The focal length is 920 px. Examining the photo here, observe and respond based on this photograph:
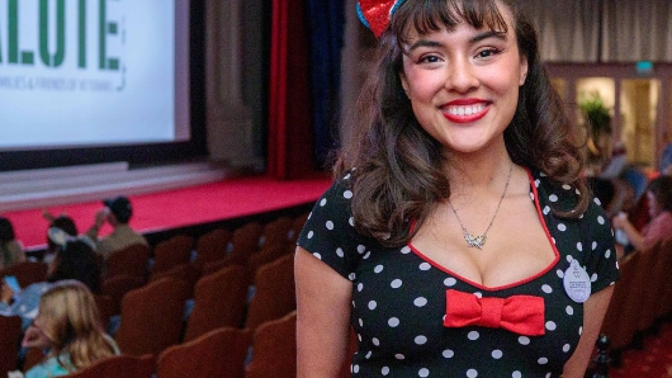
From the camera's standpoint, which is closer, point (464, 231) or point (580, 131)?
point (464, 231)

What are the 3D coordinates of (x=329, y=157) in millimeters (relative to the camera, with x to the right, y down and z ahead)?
(-13, -57, 1694)

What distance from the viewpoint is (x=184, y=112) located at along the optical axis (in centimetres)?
1025

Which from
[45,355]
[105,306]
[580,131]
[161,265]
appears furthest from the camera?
[161,265]

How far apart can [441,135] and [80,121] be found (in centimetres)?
781

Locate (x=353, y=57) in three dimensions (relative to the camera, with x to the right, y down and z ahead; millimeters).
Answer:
(227, -1755, 12270)

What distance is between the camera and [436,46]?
4.21 ft

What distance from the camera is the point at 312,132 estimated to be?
38.8 ft

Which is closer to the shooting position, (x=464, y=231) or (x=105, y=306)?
(x=464, y=231)

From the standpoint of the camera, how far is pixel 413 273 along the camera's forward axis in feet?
4.16

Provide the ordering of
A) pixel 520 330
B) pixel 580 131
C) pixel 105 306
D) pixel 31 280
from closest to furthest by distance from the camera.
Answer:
pixel 520 330 < pixel 580 131 < pixel 105 306 < pixel 31 280

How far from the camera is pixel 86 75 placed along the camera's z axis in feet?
28.4

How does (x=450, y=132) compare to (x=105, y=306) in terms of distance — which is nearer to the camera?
(x=450, y=132)

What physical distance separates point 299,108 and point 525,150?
32.9 ft

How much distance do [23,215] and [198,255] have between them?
2.52 meters

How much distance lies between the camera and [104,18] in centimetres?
875

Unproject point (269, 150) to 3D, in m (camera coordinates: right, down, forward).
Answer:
(-0.83, -0.48, 11.45)

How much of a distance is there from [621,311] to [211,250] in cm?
259

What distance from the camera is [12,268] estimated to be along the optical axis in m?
4.43

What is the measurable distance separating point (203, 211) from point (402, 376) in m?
6.92

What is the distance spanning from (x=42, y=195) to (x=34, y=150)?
428 millimetres

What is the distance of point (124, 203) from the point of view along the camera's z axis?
5.34 metres

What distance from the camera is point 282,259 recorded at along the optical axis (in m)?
4.49
